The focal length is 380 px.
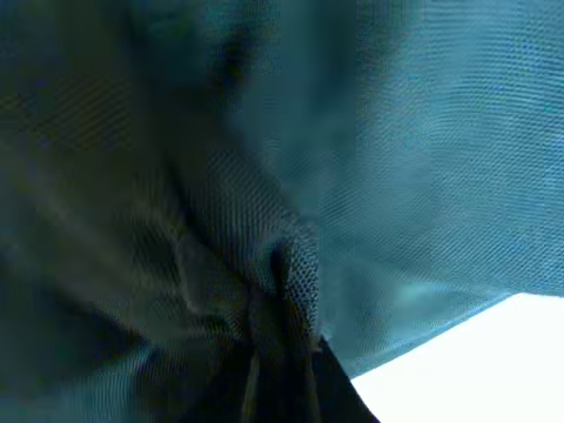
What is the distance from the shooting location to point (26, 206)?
0.302 ft

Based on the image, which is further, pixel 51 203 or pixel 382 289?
pixel 382 289

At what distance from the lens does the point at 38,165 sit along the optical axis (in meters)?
0.085

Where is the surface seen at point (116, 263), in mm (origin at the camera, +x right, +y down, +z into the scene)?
(-43, 14, 99)

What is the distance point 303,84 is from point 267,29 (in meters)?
0.013

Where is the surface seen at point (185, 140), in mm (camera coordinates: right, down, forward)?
(-22, -16, 85)

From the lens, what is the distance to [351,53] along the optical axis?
0.260ft

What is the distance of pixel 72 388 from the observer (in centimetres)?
12.0

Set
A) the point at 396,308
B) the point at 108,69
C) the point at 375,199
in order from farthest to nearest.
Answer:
the point at 396,308
the point at 375,199
the point at 108,69

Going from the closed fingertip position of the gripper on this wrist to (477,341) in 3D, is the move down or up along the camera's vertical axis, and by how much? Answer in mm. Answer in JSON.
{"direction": "down", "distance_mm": 21}

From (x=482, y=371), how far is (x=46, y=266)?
7.04 inches

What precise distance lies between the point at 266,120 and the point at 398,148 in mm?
32

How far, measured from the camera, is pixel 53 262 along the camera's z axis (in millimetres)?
102

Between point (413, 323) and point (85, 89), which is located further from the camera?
point (413, 323)

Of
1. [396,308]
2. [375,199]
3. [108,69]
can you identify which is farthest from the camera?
[396,308]

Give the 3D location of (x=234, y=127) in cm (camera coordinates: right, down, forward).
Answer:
(-1.1, -1.9, 8.8)

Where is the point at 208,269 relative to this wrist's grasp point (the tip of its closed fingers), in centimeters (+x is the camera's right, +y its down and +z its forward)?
(-1.7, -2.0, -0.3)

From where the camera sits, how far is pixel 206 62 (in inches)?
3.19

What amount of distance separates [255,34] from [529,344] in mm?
173

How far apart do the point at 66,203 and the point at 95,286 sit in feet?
0.089

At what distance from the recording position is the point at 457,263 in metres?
0.101

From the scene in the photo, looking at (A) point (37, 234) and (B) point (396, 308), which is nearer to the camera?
(A) point (37, 234)

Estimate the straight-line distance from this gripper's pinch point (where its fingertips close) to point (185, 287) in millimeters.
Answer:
28

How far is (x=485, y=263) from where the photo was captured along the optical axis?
0.099 metres

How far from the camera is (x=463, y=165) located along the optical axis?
91mm

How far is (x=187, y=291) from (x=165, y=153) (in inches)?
1.35

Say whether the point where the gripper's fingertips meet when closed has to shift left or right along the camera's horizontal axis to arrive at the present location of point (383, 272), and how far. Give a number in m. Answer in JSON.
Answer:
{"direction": "right", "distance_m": 0.030}
